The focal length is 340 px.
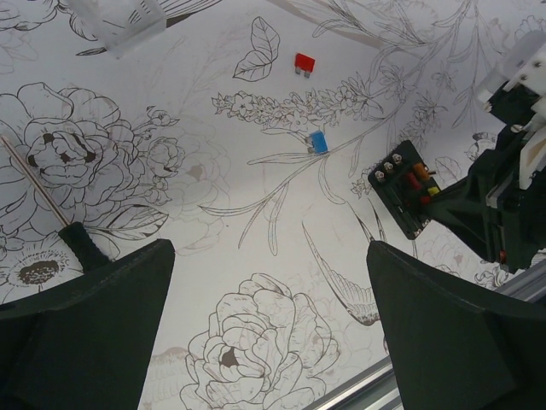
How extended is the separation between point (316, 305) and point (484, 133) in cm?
30.6

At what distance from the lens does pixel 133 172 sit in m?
0.253

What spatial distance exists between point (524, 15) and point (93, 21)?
54.3cm

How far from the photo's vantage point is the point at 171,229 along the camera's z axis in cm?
26.1

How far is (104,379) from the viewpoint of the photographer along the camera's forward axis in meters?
0.091

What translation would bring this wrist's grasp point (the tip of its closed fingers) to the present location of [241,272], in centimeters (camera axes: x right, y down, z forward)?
(-2.1, 3.8, 13.1)

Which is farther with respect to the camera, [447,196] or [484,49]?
[484,49]

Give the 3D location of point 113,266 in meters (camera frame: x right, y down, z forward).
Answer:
(-0.052, 0.019, 0.108)

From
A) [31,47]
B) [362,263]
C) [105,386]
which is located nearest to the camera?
[105,386]

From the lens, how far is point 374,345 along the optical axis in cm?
32.8

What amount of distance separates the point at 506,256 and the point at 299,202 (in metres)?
0.166

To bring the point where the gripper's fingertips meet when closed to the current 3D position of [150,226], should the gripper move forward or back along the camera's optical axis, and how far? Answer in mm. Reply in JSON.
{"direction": "forward", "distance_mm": 106}

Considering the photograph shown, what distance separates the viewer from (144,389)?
0.807ft

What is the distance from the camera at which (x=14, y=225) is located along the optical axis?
0.728 ft

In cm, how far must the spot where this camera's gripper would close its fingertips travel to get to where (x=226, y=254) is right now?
13.3

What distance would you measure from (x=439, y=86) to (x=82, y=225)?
0.394 meters

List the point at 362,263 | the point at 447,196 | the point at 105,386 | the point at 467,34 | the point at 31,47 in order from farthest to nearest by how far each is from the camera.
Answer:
the point at 467,34
the point at 362,263
the point at 447,196
the point at 31,47
the point at 105,386

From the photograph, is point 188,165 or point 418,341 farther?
point 188,165

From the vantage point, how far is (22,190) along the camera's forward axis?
225 mm

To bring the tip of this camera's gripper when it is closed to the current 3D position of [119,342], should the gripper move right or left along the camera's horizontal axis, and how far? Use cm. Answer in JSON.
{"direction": "left", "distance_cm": 4.0}

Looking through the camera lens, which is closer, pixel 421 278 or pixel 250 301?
pixel 421 278

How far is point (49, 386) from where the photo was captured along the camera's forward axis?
0.233ft

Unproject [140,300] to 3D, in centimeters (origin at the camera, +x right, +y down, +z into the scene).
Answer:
(-4.6, 3.2, 11.5)

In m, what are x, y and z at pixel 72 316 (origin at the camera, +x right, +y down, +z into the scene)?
(-0.047, 0.026, 0.077)

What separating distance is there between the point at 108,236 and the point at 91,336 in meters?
0.176

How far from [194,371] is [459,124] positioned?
38.8 centimetres

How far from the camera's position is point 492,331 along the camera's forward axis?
0.064m
